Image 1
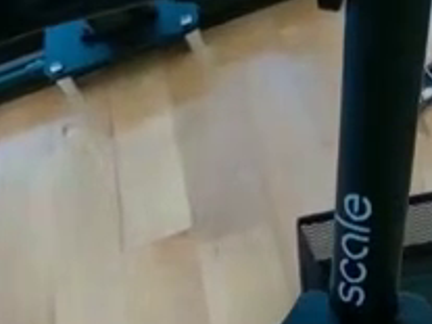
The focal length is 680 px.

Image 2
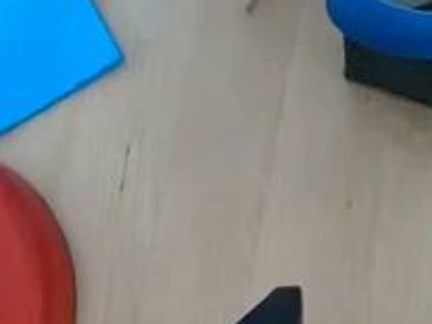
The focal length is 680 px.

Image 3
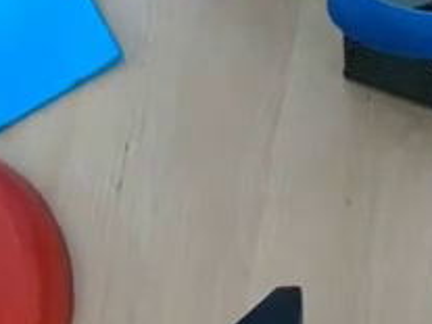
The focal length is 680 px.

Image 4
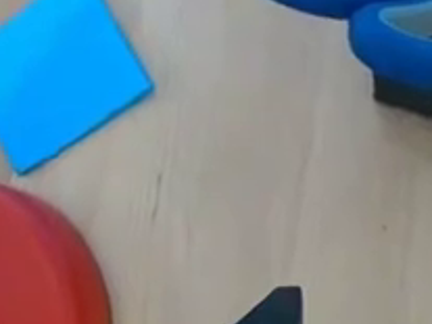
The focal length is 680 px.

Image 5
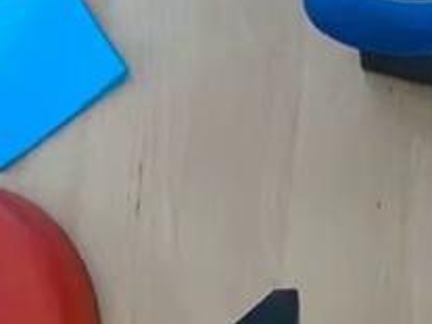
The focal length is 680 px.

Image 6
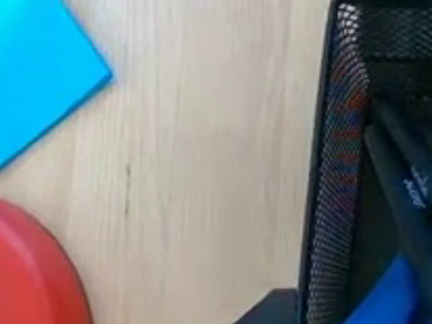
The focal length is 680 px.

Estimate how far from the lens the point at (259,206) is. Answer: 28 cm.
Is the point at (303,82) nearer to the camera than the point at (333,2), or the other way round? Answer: The point at (333,2).
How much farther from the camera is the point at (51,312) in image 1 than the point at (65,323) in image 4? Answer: 15 cm.
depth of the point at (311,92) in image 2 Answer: 30 cm.
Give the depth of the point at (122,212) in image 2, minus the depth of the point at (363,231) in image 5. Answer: 5 cm.
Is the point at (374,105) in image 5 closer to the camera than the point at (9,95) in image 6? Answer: Yes.
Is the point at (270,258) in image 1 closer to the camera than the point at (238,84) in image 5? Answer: No.
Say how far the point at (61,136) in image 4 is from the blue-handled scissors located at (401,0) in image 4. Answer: 21 cm.
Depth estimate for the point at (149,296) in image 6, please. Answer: 29 cm.
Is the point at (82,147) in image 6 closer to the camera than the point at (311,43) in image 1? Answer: Yes.
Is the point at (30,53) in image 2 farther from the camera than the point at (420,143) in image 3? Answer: Yes.
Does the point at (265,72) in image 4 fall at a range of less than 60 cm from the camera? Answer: Yes.
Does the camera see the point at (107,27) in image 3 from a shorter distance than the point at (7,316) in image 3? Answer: No.
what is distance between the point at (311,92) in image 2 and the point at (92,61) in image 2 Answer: 10 cm.
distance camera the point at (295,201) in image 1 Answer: 42 cm.
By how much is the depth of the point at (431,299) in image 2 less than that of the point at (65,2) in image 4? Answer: 8 cm.
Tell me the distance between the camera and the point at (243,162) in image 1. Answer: 46 cm.
